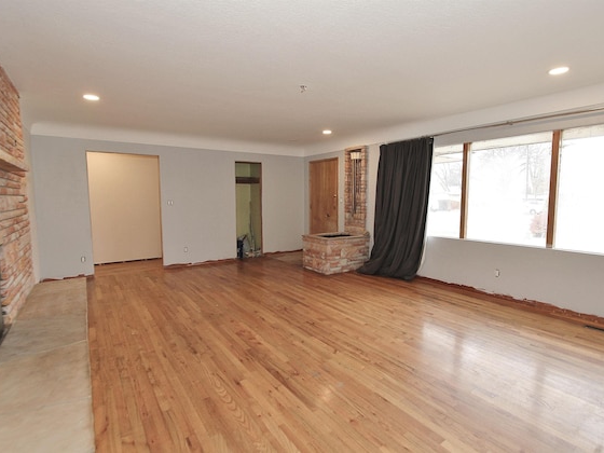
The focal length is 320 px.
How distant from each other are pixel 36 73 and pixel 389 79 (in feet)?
10.5

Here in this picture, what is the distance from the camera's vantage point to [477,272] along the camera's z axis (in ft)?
14.3

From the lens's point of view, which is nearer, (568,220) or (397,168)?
(568,220)

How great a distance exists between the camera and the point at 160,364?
2562 millimetres

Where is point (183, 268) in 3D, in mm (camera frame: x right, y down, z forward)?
(-2188, 774, 6068)

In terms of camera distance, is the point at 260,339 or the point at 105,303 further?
the point at 105,303

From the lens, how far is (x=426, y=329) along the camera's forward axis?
3.14 meters

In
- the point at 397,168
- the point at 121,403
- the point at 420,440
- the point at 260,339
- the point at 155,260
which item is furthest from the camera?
the point at 155,260

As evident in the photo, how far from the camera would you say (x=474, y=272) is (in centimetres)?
439

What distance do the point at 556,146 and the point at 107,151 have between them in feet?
21.1

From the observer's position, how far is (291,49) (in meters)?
2.41

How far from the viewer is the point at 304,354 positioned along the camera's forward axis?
2692mm

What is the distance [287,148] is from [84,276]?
14.8 feet

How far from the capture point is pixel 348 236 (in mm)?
5852

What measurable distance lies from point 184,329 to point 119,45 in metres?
2.49

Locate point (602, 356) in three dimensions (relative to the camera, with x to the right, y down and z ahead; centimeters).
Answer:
(249, 107, 257)

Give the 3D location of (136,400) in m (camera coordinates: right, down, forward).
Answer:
(-1.06, 1.12, 2.10)

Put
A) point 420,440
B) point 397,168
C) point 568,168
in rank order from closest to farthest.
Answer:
point 420,440, point 568,168, point 397,168

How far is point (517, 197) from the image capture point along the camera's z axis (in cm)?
398

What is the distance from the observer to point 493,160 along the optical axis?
166 inches

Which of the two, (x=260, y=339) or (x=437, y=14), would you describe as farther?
(x=260, y=339)

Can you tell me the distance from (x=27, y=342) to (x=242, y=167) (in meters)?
5.40

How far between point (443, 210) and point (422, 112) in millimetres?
1512
